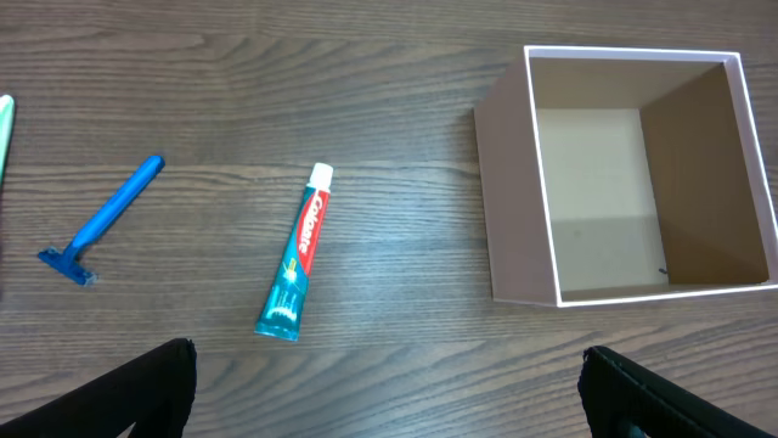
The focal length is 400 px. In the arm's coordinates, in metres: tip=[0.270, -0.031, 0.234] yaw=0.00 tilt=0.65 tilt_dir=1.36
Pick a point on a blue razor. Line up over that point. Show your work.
Blue razor: pixel (63, 260)
Going straight down, the gripper lands at: (341, 311)
Gap right in the image ≈ -0.210 m
Gap up in the image ≈ 0.035 m
Image right, in the arm's axes = (cos(yaw), sin(yaw)) = (cos(0.00), sin(0.00)) = (1.000, 0.000)
Image up, in the arm's axes = (-sin(yaw), cos(yaw)) = (0.000, 1.000)
Move = gap right × image right + gap up × image up = -0.210 × (1.000, 0.000) + 0.035 × (0.000, 1.000) = (-0.210, 0.035) m
New position = tip + move = (0.270, -0.031) + (-0.210, 0.035) = (0.060, 0.004) m
Length of the move = √((-0.210)² + 0.035²) = 0.213 m
Lined up already (within 0.02 m)? 0.213 ≥ 0.02, so no
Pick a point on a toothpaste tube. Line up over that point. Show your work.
Toothpaste tube: pixel (280, 318)
Going straight down, the gripper lands at: (341, 311)
Gap right in the image ≈ -0.049 m
Gap up in the image ≈ -0.006 m
Image right, in the arm's axes = (cos(yaw), sin(yaw)) = (cos(0.00), sin(0.00)) = (1.000, 0.000)
Image up, in the arm's axes = (-sin(yaw), cos(yaw)) = (0.000, 1.000)
Move = gap right × image right + gap up × image up = -0.049 × (1.000, 0.000) + (-0.006) × (0.000, 1.000) = (-0.049, -0.006) m
New position = tip + move = (0.270, -0.031) + (-0.049, -0.006) = (0.221, -0.037) m
Length of the move = √((-0.049)² + (-0.006)²) = 0.049 m
Lined up already (within 0.02 m)? 0.049 ≥ 0.02, so no
